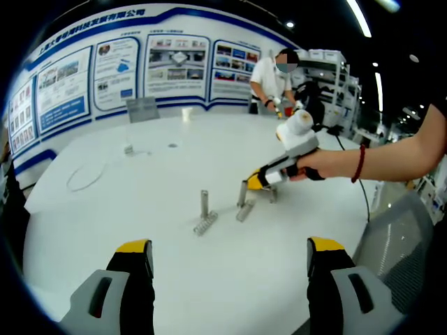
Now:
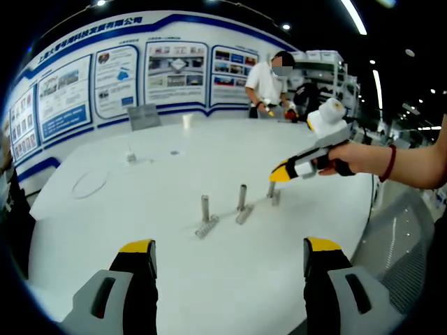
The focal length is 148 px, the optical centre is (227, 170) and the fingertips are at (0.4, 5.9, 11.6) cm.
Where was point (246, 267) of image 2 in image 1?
[247, 267]
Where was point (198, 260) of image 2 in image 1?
[197, 259]
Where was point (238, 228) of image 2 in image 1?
[238, 225]
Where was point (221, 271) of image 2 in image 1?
[221, 270]
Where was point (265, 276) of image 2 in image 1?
[265, 276]
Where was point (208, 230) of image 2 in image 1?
[207, 227]
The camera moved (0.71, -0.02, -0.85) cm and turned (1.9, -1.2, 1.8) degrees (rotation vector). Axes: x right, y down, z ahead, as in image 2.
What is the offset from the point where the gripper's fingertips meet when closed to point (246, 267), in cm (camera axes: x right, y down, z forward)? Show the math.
Match in image 1: (247, 267)
Lens distortion: too large to triangulate
Depth ≈ 18.5 cm
Right of the camera ≈ 2.9 cm
Down from the camera ≈ 14.4 cm
Offset = (right, down, depth) - fingertips = (2.9, 14.4, 18.5) - (0.4, 5.9, 11.6) = (2.5, 8.5, 6.9) cm
If I closed now, would that point be between the fingertips? no
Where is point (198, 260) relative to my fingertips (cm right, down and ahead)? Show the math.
Match in image 1: (197, 259)
Lens distortion: too large to triangulate
Depth ≈ 19.2 cm
Right of the camera ≈ -4.3 cm
Down from the camera ≈ 13.6 cm
Offset = (right, down, depth) - fingertips = (-4.3, 13.6, 19.2) - (0.4, 5.9, 11.6) = (-4.7, 7.7, 7.6) cm
If I closed now, would that point be between the fingertips? no
